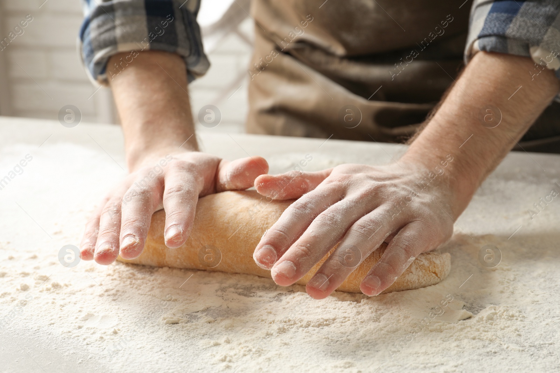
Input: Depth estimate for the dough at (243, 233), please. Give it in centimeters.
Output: 55.1cm
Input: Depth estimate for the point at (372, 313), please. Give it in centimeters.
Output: 49.6cm
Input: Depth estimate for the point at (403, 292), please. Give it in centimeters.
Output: 51.9cm
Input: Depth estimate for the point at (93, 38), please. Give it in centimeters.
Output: 71.0cm
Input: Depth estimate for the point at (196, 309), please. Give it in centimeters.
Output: 49.8cm
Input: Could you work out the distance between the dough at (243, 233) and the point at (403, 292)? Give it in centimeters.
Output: 14.3cm
